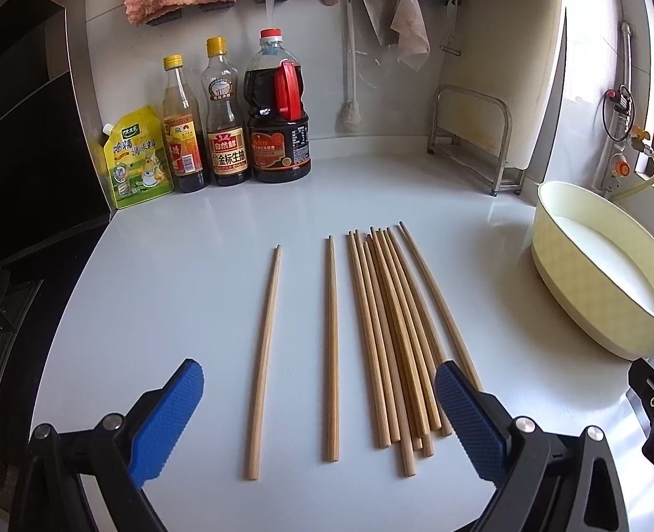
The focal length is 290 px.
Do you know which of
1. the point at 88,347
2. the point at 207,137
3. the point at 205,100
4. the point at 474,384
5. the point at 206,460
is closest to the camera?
the point at 206,460

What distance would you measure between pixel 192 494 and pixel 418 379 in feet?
0.580

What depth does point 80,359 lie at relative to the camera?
0.655 feet

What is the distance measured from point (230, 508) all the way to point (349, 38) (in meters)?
0.646

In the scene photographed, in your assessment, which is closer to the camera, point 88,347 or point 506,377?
point 506,377

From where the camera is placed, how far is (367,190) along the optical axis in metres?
0.435

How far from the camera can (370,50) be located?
1.434 ft

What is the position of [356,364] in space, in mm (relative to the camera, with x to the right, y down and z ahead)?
(23, 75, 211)

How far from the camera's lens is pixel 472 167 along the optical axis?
1.576 ft

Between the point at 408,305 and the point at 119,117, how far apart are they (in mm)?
568

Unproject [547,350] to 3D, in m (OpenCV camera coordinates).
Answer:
(0.208, 0.076, 0.205)

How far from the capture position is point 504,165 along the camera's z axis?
0.401m

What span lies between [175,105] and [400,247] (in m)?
0.404

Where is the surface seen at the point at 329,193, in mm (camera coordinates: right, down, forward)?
(4, -108, 426)

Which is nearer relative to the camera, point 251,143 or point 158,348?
point 158,348

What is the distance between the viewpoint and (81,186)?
360 millimetres

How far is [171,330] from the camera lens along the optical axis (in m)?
0.235

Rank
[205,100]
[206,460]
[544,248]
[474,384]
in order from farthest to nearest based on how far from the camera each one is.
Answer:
[205,100], [544,248], [474,384], [206,460]

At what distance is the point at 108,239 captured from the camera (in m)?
0.362

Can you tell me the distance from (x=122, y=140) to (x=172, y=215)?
203 mm

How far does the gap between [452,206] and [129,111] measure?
58.2 centimetres

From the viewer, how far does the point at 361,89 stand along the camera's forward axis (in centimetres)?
48.7

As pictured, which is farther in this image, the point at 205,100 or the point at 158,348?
the point at 205,100
